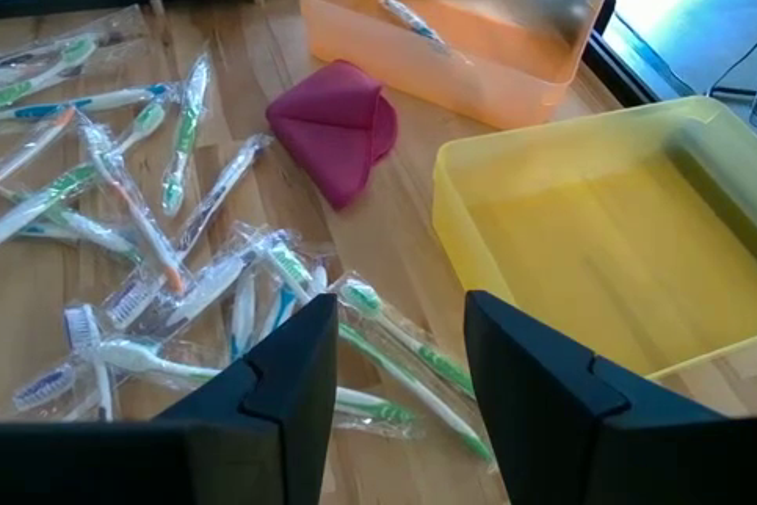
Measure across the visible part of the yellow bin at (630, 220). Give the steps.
Real size ≈ 19.4 cm
Edges: (622, 110), (670, 371)
Size in pixels = √((670 − 622)² + (371 − 110)²) = 265 px
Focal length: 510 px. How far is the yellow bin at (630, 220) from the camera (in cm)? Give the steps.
Depth = focal length × real size / size in pixels = 510 × 19.4 / 265 = 37.3 cm
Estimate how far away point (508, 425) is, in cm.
8.2
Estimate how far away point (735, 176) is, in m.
0.40
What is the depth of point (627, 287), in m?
0.36
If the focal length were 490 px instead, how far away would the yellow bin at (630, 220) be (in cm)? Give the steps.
Depth = focal length × real size / size in pixels = 490 × 19.4 / 265 = 35.9 cm
